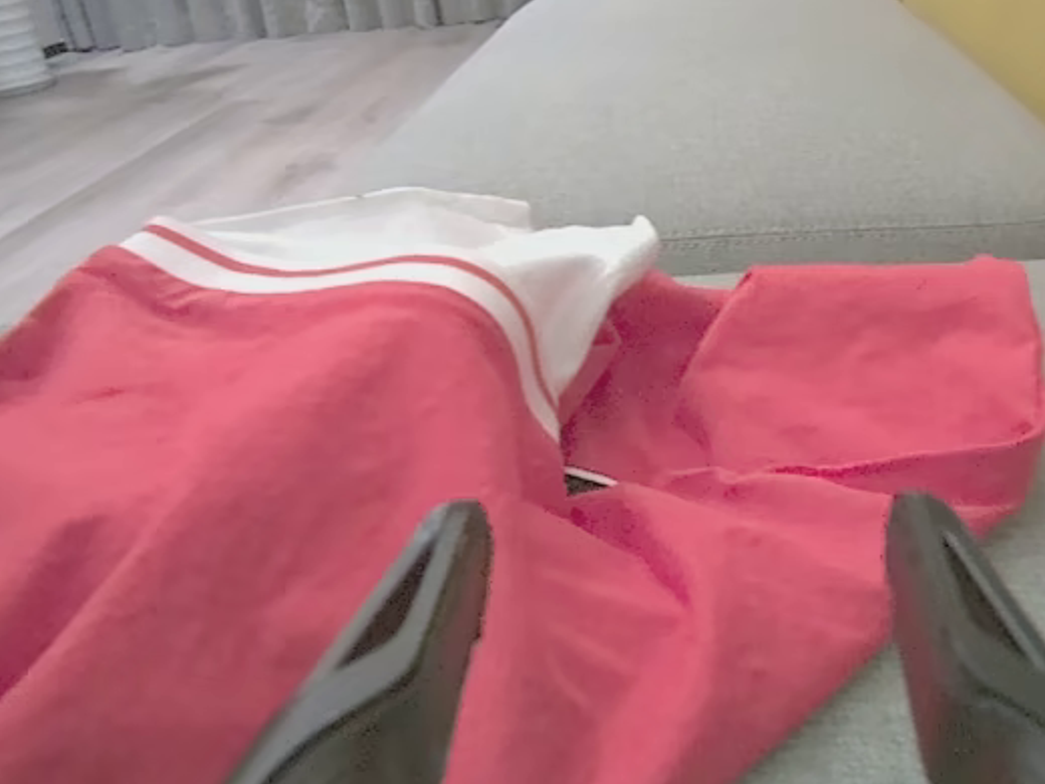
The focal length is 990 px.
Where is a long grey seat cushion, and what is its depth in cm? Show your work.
Pixel: (746, 105)
Endpoints: (395, 135), (1023, 108)
Apparent size = √((1023 - 395)² + (135 - 108)²) = 629 px
Physical size ≈ 48.7 cm
Depth = focal length × physical size / apparent size = 990 × 48.7 / 629 = 76.7 cm
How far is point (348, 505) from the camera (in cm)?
19.6
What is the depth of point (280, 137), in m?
2.246
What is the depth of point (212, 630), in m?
0.179
